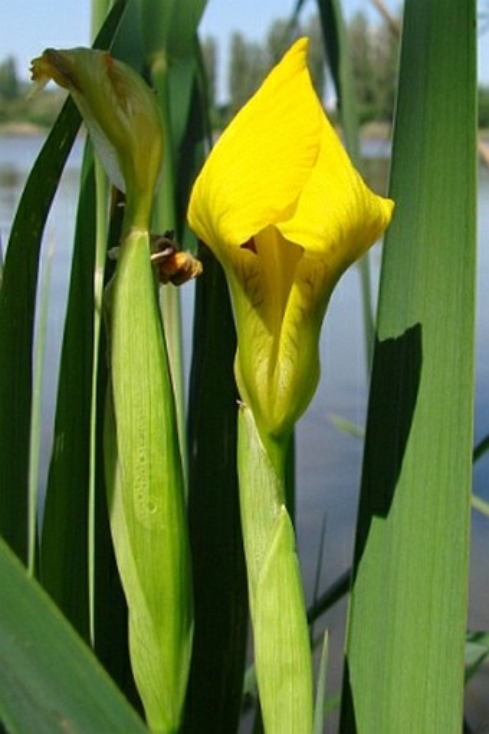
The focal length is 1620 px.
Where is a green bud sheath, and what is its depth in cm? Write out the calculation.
Position in the image: (145, 489)
Endpoints: (128, 234), (167, 730)
Apparent size = √((167 - 128)² + (730 - 234)²) = 498 px
Physical size ≈ 9.0 cm
Depth = focal length · physical size / apparent size = 1620 · 9.0 / 498 = 29.3 cm
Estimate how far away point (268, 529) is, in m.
0.297
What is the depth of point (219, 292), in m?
0.322
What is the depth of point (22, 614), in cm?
23.4
